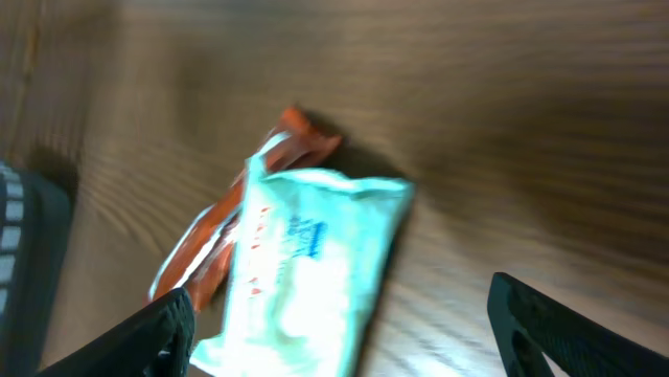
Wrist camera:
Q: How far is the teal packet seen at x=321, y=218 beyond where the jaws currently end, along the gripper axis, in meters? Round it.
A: 0.06 meters
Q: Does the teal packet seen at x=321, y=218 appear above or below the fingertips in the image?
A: above
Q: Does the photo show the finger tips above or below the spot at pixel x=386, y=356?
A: above
